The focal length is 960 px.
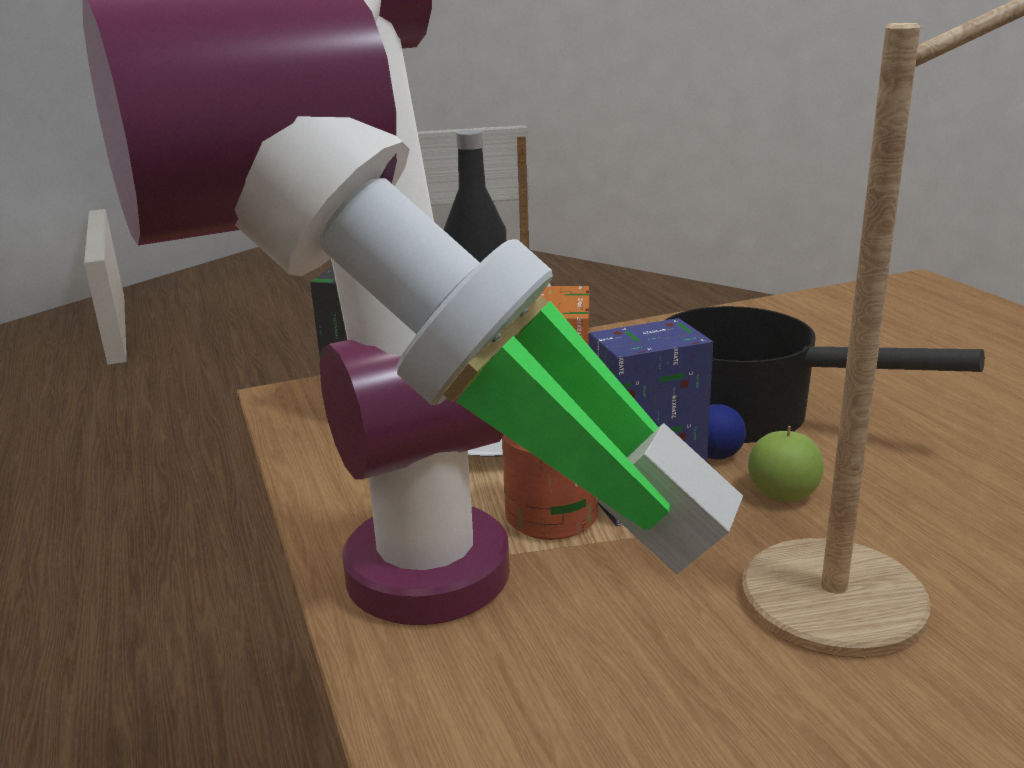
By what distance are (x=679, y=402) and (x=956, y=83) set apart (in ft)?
9.709

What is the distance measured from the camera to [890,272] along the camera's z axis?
362.5cm

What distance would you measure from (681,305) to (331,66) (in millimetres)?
3550

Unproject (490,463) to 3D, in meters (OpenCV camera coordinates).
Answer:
(-0.022, 0.083, 1.002)

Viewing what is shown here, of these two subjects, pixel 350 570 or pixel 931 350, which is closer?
pixel 350 570

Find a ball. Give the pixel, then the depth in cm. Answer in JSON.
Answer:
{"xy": [724, 432], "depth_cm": 95.9}

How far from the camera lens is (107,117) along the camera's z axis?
0.434 m

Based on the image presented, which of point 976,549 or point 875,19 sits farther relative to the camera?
point 875,19

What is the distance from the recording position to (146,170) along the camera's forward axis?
0.394 metres

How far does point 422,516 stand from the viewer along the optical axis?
2.467ft

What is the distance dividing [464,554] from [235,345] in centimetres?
305.6

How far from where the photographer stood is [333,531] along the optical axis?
89.4cm

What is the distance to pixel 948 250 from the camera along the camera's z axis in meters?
3.467

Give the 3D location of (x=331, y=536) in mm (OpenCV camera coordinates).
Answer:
(-167, 141, 886)

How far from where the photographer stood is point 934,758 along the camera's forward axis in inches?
24.44

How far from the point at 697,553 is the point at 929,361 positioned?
603 mm

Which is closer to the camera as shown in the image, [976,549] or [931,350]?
[976,549]

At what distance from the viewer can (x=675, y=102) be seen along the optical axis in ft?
12.905
